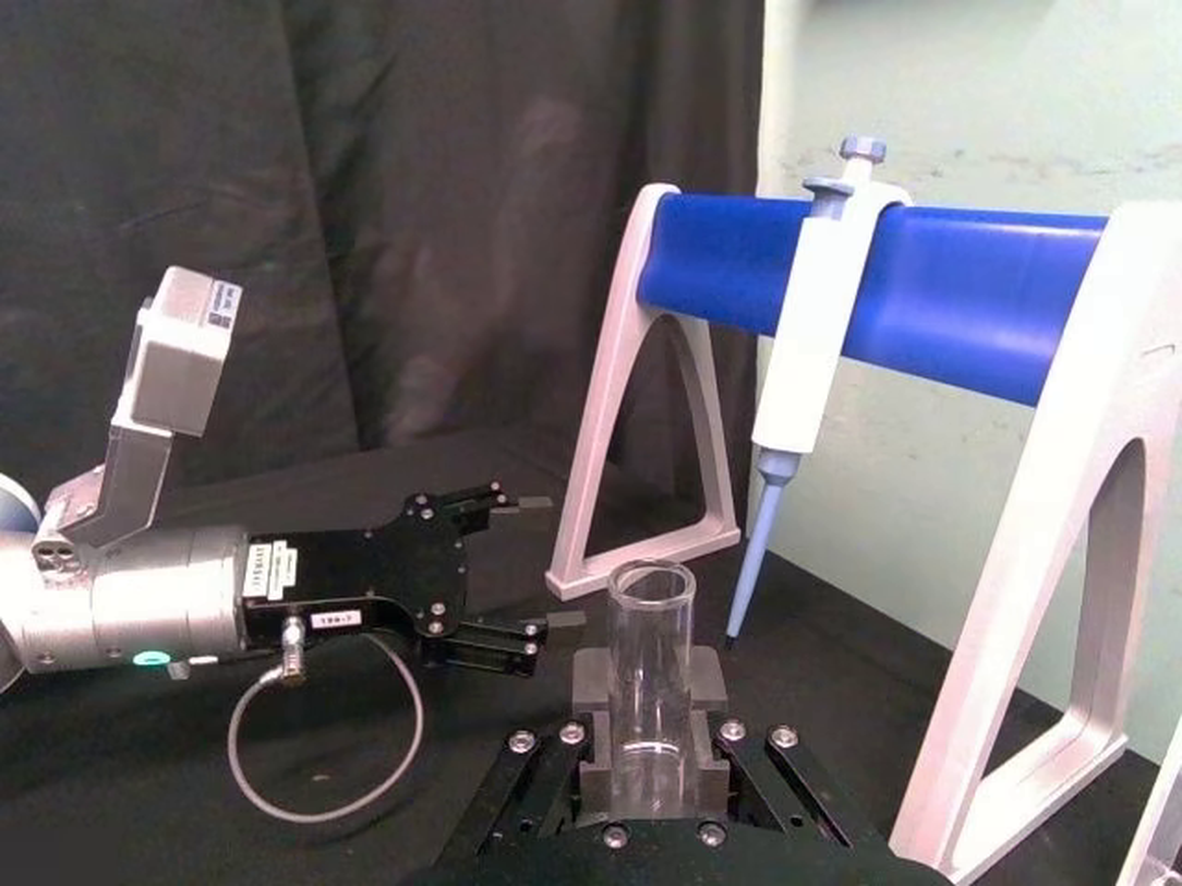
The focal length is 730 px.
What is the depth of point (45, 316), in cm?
58.5
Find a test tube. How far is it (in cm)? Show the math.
Pixel: (651, 591)
Edges: (610, 689), (689, 689)
Size in pixels = 689 − 610 = 79 px
Real size ≈ 1.6 cm
Distance from the camera = focal length × real size ÷ size in pixels = 730 × 1.6 ÷ 79 = 14.8 cm
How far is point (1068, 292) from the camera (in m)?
0.256
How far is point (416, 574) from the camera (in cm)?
33.4
